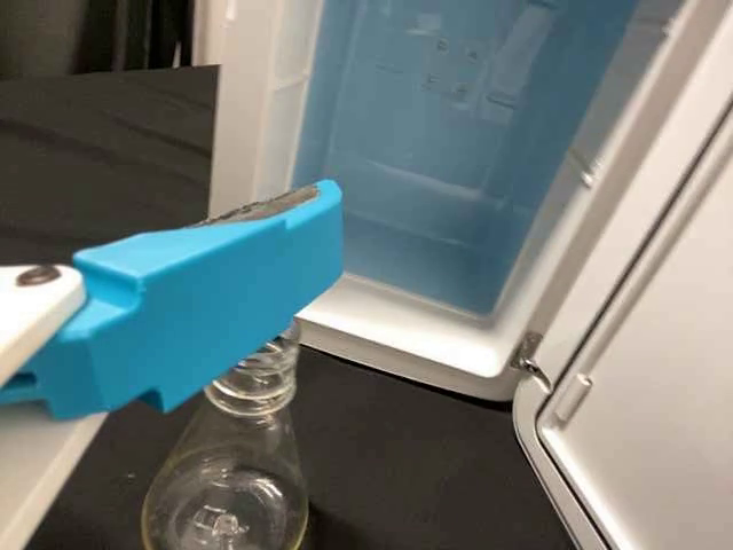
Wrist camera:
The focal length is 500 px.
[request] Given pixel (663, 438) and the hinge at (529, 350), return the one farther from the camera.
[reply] The hinge at (529, 350).
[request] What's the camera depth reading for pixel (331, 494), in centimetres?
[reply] 30 cm.
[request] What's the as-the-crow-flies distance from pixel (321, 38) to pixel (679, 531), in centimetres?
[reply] 38 cm.
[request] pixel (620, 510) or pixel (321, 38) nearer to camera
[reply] Pixel (620, 510).
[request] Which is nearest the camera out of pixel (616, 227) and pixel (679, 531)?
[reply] Pixel (679, 531).
